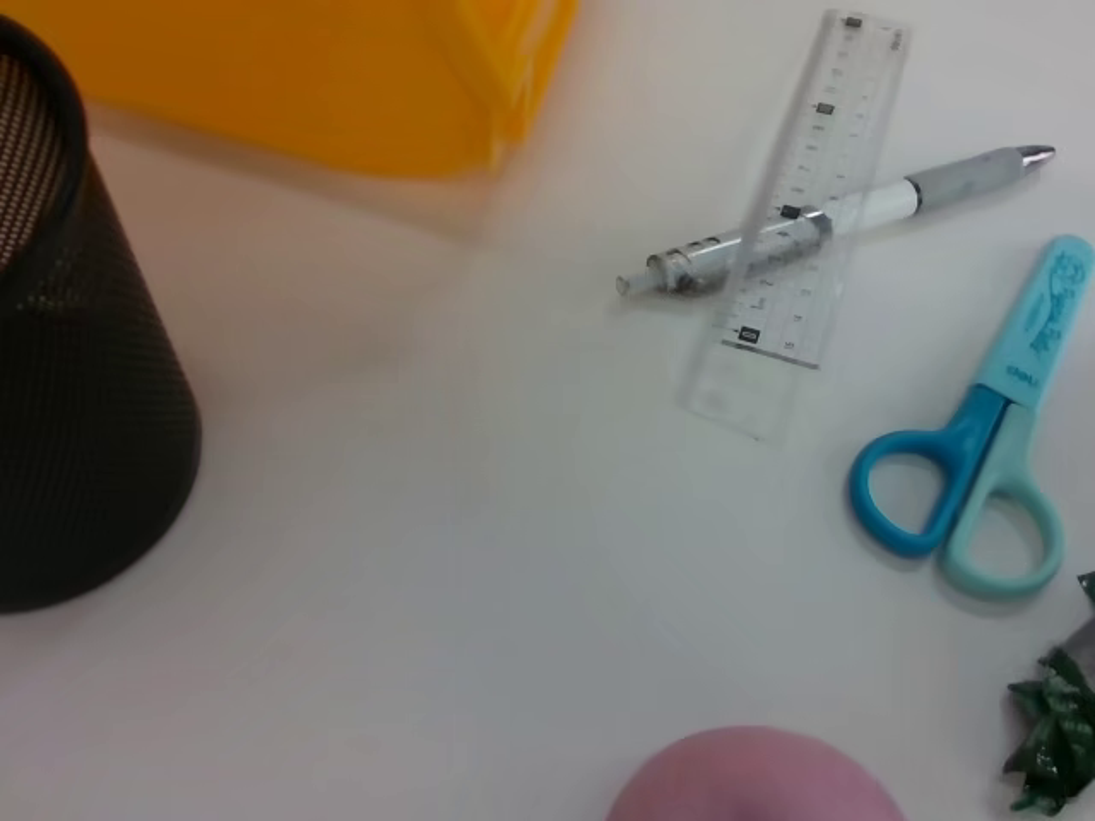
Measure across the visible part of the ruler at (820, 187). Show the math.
Physical size ≈ 3.0 cm
Edge pixels: (766, 171), (863, 200)
Size in the image = √((863 − 766)² + (200 − 171)²) = 101 px
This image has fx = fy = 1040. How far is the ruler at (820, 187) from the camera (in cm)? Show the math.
Distance = focal length × physical size ÷ size in the image = 1040 × 3.0 ÷ 101 = 30.9 cm
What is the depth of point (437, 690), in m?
0.233
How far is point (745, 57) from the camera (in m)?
0.340
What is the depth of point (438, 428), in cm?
26.5
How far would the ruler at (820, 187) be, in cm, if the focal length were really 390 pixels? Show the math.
Distance = focal length × physical size ÷ size in the image = 390 × 3.0 ÷ 101 = 11.6 cm
